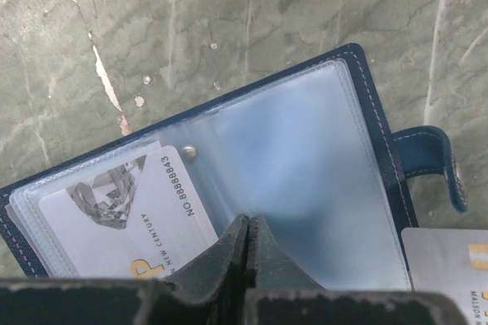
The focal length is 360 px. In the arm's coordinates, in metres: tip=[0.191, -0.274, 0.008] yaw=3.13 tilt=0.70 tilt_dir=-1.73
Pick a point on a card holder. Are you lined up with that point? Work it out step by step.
Card holder: at (304, 153)
Going straight down, the gripper lands at: (249, 218)
Error right in the image: about 0.022 m
Error up in the image: about 0.029 m
Image right, in the arm's axes = (cos(yaw), sin(yaw)) = (cos(3.13), sin(3.13)) = (-1.000, 0.012)
Image up, in the arm's axes = (-sin(yaw), cos(yaw)) = (-0.012, -1.000)
Move = error right * image right + error up * image up = 0.022 * (-1.000, 0.012) + 0.029 * (-0.012, -1.000) = (-0.022, -0.029) m
Target = tip + move = (0.191, -0.274) + (-0.022, -0.029) = (0.169, -0.303) m
Distance to move = sqrt((-0.022)^2 + (-0.029)^2) = 0.036 m
Lined up (within 0.02 m)? 0.036 >= 0.02, so no
